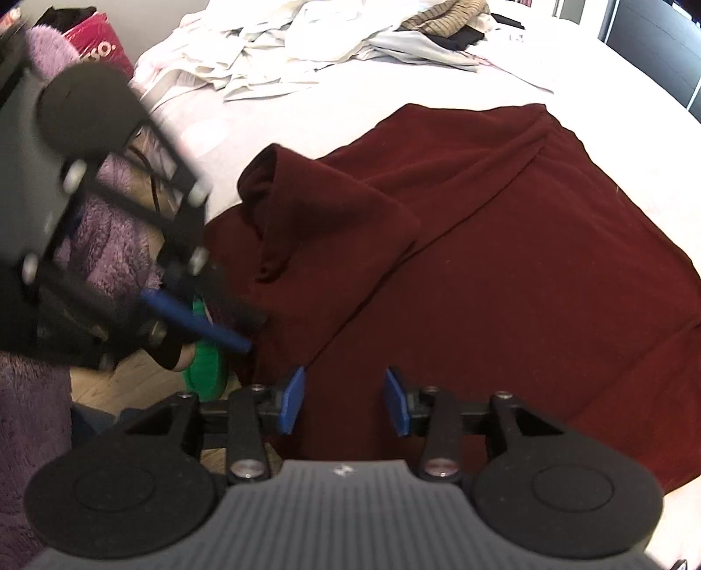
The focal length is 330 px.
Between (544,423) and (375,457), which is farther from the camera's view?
(375,457)

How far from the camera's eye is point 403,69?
0.358 meters

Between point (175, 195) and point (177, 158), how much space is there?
14 millimetres

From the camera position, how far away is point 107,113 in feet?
0.275

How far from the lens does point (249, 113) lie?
0.321 meters

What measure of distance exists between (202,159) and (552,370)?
0.355m

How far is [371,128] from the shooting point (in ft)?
0.962

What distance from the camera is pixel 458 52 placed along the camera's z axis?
1.202 ft

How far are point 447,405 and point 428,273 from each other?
0.132 metres

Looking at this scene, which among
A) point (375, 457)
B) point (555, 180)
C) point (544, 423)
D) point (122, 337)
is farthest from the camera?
point (555, 180)

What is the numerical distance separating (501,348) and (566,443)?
0.138 metres

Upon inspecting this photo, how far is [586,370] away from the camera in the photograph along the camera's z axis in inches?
6.70

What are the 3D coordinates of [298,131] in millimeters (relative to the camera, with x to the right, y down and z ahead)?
(-50, -163, 297)

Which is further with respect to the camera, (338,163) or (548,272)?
(338,163)

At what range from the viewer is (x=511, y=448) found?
5.7 cm

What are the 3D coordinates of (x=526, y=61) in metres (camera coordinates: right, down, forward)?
(0.286, -0.373, 0.365)

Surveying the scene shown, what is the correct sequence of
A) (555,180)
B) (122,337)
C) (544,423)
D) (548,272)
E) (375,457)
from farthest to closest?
(555,180) → (548,272) → (375,457) → (122,337) → (544,423)

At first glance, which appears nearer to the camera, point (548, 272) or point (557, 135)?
point (548, 272)

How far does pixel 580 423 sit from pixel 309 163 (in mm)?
232

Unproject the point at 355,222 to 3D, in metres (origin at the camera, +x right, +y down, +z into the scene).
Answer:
(0.005, -0.046, 0.207)

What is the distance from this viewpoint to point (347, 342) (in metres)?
0.193

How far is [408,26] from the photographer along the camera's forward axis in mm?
350

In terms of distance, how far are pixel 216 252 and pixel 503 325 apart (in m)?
0.205
